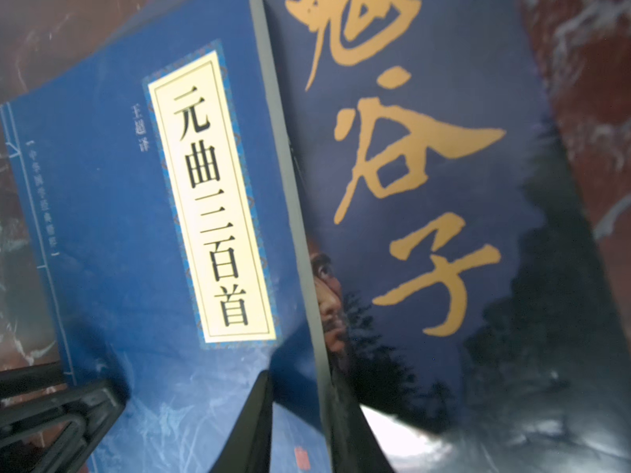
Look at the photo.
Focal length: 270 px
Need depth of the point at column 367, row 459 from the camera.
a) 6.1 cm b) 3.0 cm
a) 6.1 cm
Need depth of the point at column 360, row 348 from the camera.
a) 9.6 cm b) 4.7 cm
a) 9.6 cm
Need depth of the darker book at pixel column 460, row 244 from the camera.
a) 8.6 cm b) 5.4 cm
a) 8.6 cm
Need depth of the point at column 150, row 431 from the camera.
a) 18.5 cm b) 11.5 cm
b) 11.5 cm
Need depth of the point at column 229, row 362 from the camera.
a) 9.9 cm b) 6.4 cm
a) 9.9 cm
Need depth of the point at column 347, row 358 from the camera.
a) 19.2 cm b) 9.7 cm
b) 9.7 cm
